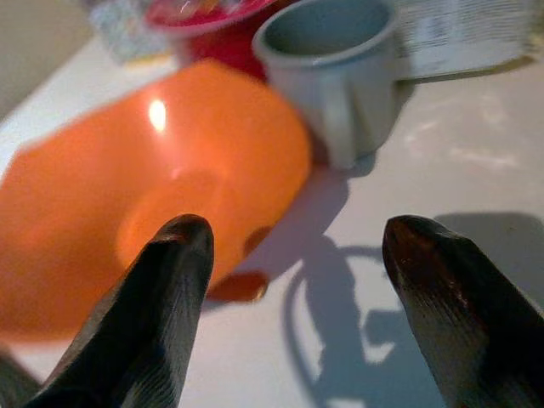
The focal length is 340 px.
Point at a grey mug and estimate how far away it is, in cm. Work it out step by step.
Position in the image: (336, 59)
Opposite edges: (295, 105), (395, 30)
Size in the image = √((395 − 295)² + (105 − 30)²) = 125 px
Real size ≈ 6.7 cm
Depth = focal length × real size / size in the image = 340 × 6.7 / 125 = 18.2 cm
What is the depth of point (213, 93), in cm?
23.5
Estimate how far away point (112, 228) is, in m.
0.240
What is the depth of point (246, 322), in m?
0.180
